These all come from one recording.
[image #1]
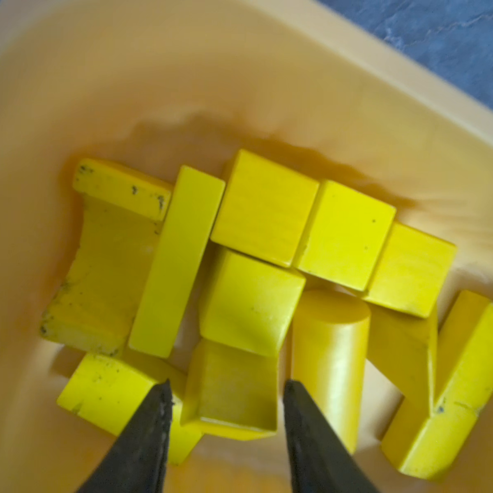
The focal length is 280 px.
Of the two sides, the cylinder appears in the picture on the right.
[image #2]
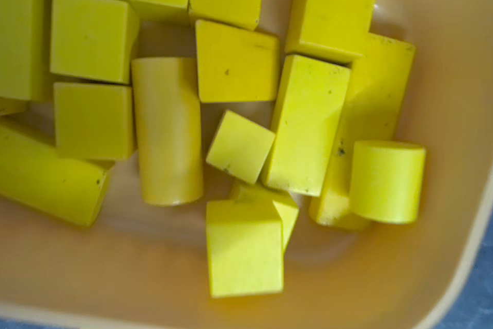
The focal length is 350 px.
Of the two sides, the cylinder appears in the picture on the left.
